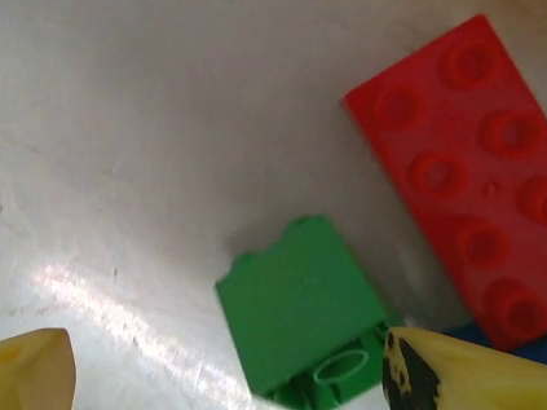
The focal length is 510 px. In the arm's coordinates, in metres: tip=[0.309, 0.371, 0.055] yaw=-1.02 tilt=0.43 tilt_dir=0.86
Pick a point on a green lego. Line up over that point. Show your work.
Green lego: at (308, 320)
Spot straight below the gripper: (235, 334)
Error right in the picture: about 0.015 m
Error up in the picture: about 0.004 m
Picture right, in the arm's axes = (cos(yaw), sin(yaw)) = (cos(-1.02), sin(-1.02)) = (0.523, -0.852)
Picture up, in the arm's axes = (-sin(yaw), cos(yaw)) = (0.852, 0.523)
Move = error right * picture right + error up * picture up = 0.015 * (0.523, -0.852) + 0.004 * (0.852, 0.523) = (0.011, -0.011) m
New position = tip + move = (0.309, 0.371) + (0.011, -0.011) = (0.320, 0.360) m
Distance to move = sqrt(0.011^2 + (-0.011)^2) = 0.016 m
Already lined up (within 0.02 m)? 0.016 < 0.02, so yes
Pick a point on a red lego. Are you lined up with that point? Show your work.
Red lego: at (489, 181)
Spot straight below the gripper: (235, 334)
Error right in the picture: about 0.051 m
Error up in the picture: about 0.030 m
Picture right, in the arm's axes = (cos(yaw), sin(yaw)) = (cos(-1.02), sin(-1.02)) = (0.523, -0.852)
Picture up, in the arm's axes = (-sin(yaw), cos(yaw)) = (0.852, 0.523)
Move = error right * picture right + error up * picture up = 0.051 * (0.523, -0.852) + 0.030 * (0.852, 0.523) = (0.052, -0.028) m
New position = tip + move = (0.309, 0.371) + (0.052, -0.028) = (0.361, 0.343) m
Distance to move = sqrt(0.052^2 + (-0.028)^2) = 0.059 m
Lined up (within 0.02 m)? 0.059 >= 0.02, so no
